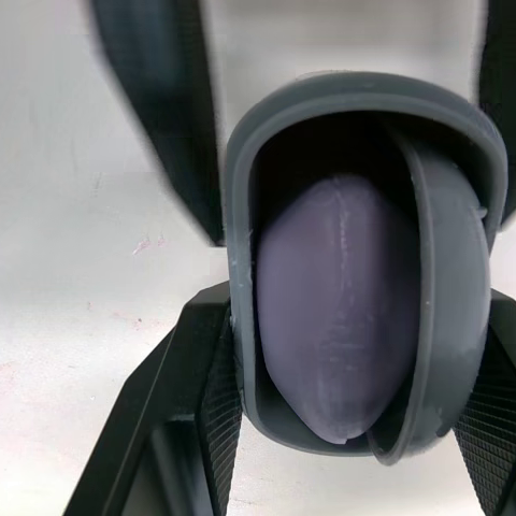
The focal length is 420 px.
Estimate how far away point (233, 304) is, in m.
0.068
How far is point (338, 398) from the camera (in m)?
0.061
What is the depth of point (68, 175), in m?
0.136
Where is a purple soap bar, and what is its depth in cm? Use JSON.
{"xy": [337, 278], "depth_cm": 5.8}
